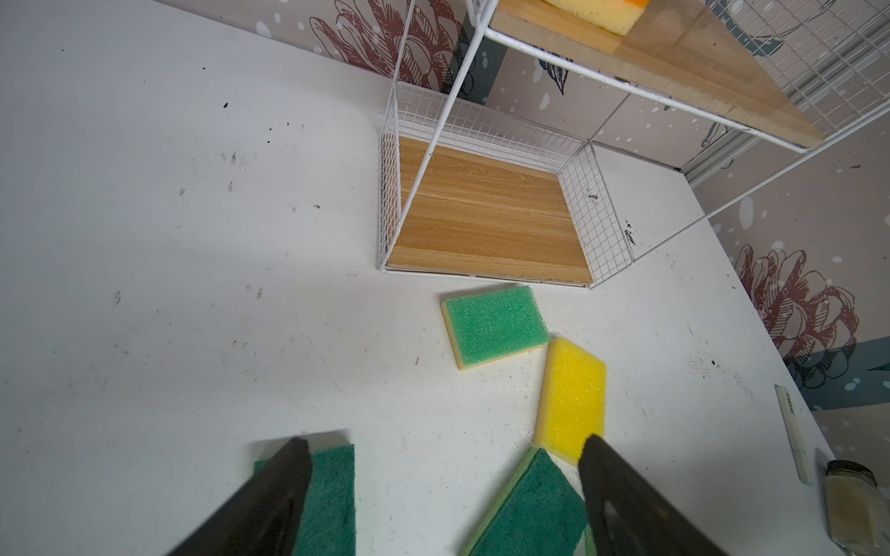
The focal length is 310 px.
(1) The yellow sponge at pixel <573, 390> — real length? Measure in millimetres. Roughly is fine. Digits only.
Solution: 113
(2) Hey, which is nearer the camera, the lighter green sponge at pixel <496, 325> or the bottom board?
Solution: lighter green sponge
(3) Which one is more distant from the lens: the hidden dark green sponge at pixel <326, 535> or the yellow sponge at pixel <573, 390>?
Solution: yellow sponge
